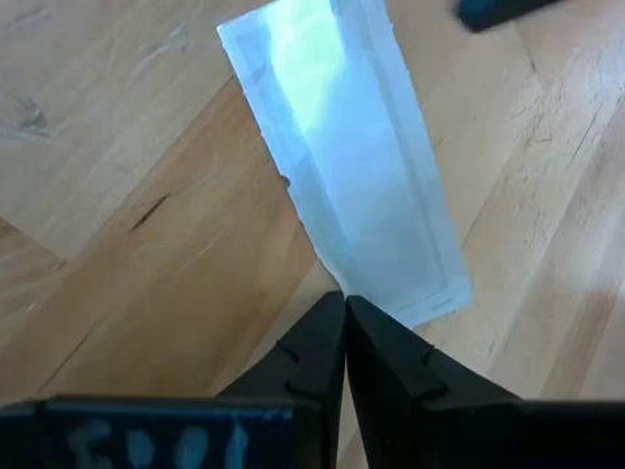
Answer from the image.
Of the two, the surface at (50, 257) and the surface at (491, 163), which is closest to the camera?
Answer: The surface at (50, 257).
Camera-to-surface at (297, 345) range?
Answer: Roughly 7.6 cm.
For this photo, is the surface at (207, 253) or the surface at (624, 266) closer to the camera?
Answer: The surface at (207, 253).
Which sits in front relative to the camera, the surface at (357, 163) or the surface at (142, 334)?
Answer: The surface at (142, 334).
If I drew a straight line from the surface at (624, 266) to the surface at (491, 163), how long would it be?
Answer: Roughly 11.7 cm.
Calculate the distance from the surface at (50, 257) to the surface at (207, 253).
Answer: Roughly 2.8 cm.
